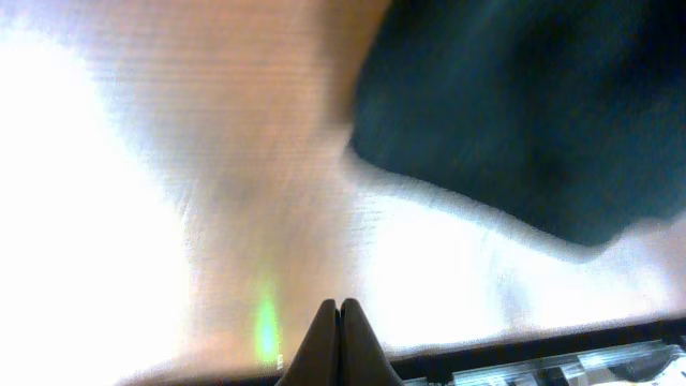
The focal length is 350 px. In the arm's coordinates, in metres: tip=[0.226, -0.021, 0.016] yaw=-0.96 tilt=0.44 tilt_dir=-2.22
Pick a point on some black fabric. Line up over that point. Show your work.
Black fabric: pixel (520, 98)
Going straight down, the gripper lands at: (329, 226)
Error right in the image ≈ 0.048 m
Error up in the image ≈ 0.046 m
Image right, in the arm's axes = (cos(yaw), sin(yaw)) = (cos(-0.96), sin(-0.96)) = (0.574, -0.819)
Image up, in the arm's axes = (-sin(yaw), cos(yaw)) = (0.819, 0.574)
Move = error right × image right + error up × image up = 0.048 × (0.574, -0.819) + 0.046 × (0.819, 0.574) = (0.065, -0.013) m
Goal = tip + move = (0.226, -0.021) + (0.065, -0.013) = (0.291, -0.034) m
Length of the move = √(0.065² + (-0.013)²) = 0.066 m
Lined up before the move (within 0.02 m)? 0.066 ≥ 0.02, so no
